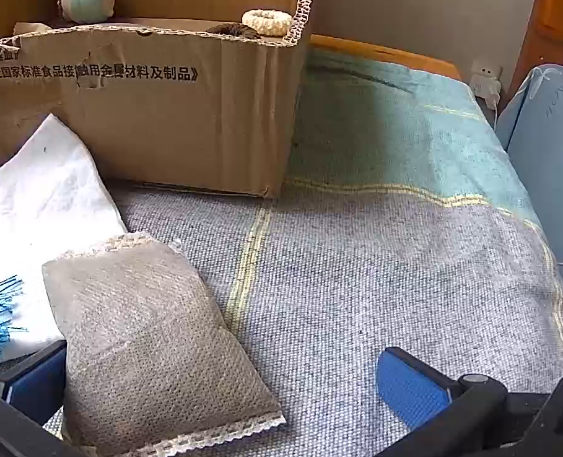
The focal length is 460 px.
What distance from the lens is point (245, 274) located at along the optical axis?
182mm

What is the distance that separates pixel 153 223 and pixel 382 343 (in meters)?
0.11

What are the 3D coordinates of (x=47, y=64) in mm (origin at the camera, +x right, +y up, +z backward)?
(-97, 71, -168)

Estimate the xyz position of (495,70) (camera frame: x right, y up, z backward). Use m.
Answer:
(0.595, 0.432, -1.121)

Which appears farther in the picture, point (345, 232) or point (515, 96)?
point (515, 96)

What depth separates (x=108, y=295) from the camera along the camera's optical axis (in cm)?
14.0

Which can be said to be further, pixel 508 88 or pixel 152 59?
pixel 508 88

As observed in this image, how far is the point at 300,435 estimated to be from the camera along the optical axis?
0.441 ft

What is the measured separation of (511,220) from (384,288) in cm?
9.4

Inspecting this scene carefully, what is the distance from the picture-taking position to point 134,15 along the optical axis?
38.1cm

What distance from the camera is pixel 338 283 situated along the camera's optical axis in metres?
0.18

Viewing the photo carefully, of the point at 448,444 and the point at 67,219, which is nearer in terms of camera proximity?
the point at 448,444

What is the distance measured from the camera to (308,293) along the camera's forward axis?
17.8cm

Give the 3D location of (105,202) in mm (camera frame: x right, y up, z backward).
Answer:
(-75, 11, -188)

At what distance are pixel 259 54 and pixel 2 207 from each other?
0.436 feet

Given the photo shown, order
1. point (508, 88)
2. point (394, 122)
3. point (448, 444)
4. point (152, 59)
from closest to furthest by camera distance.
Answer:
point (448, 444) < point (152, 59) < point (394, 122) < point (508, 88)

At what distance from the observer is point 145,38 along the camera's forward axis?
16.1 centimetres

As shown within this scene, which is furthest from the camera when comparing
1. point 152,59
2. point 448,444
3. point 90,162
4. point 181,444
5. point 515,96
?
point 515,96

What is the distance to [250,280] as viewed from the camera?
0.18 metres

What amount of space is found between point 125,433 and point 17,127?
156mm

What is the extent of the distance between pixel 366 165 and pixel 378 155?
1.4cm

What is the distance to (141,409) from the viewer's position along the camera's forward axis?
0.12 m
